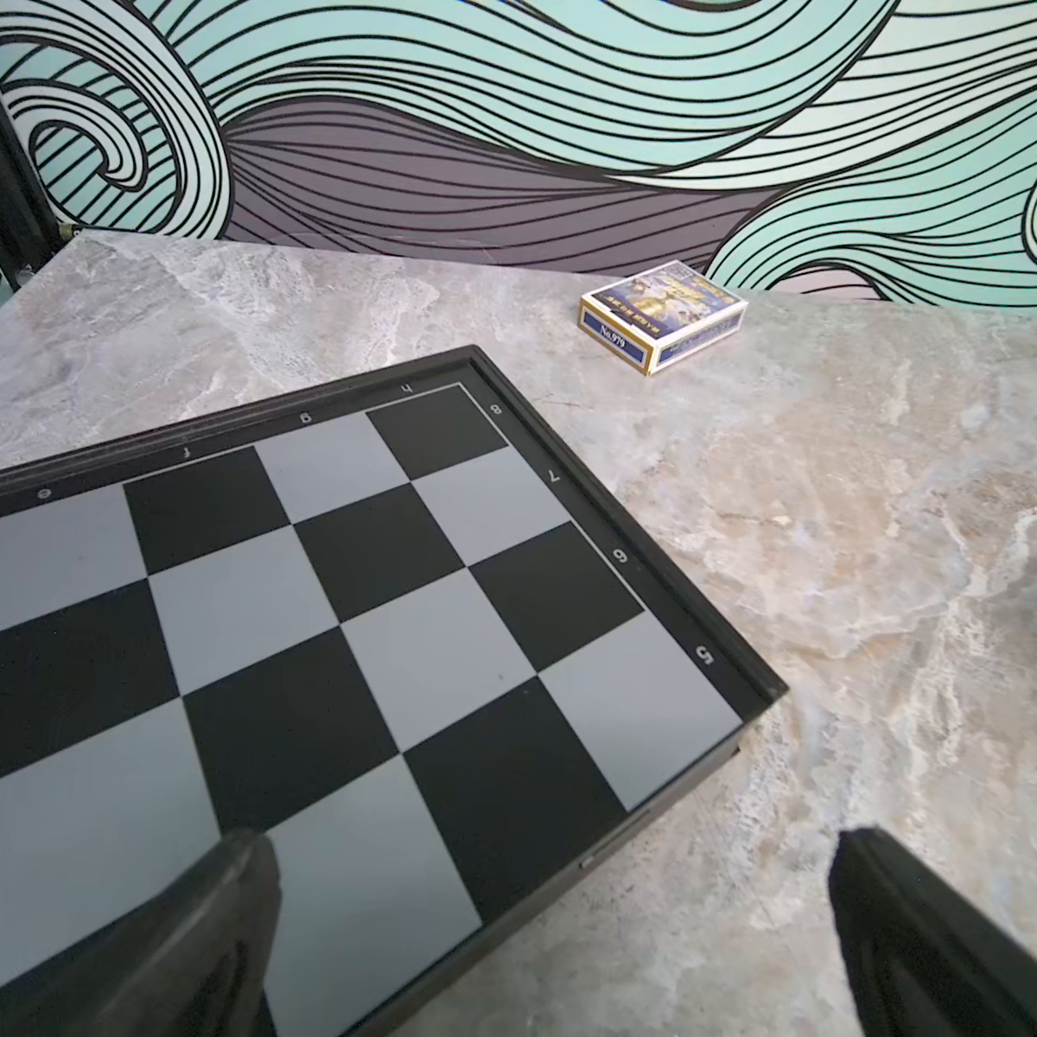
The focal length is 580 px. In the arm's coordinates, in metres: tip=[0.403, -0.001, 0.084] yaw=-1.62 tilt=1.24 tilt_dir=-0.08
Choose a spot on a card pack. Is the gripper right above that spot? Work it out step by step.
Card pack: at (662, 317)
Spot straight below the gripper: (529, 955)
Gap right in the image ≈ 0.068 m
Gap up in the image ≈ 0.287 m
Image right, in the arm's axes = (cos(yaw), sin(yaw)) = (cos(-1.62), sin(-1.62)) = (-0.049, -0.999)
Image up, in the arm's axes = (-sin(yaw), cos(yaw)) = (0.999, -0.049)
Move = gap right * image right + gap up * image up = 0.068 * (-0.049, -0.999) + 0.287 * (0.999, -0.049) = (0.283, -0.082) m
New position = tip + move = (0.403, -0.001) + (0.283, -0.082) = (0.686, -0.083) m
Length of the move = sqrt(0.283^2 + (-0.082)^2) = 0.295 m
Lined up (within 0.02 m)? 0.295 >= 0.02, so no
